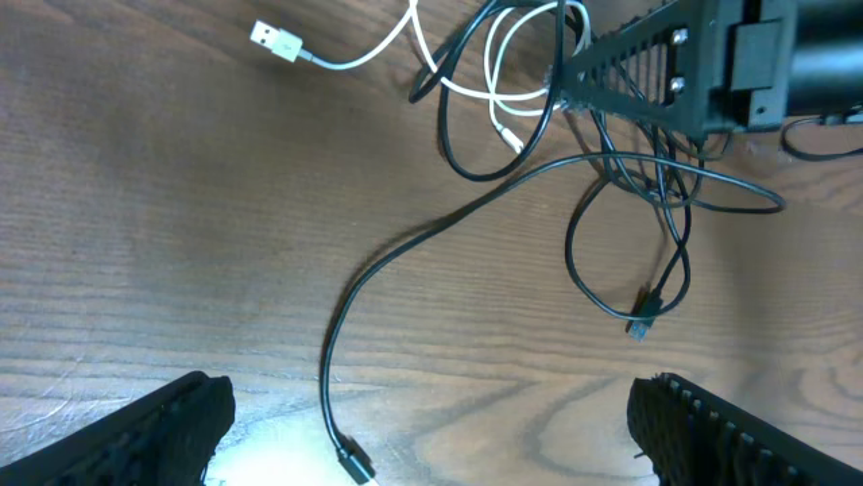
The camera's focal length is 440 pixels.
Ignoring sideways offset, the small white plug at 277,39 is ahead of the fingertips along the gripper's axis by 20.3 cm.
I need to move sideways to line up with the small white plug at 277,39, and the move is 8.9 cm left.
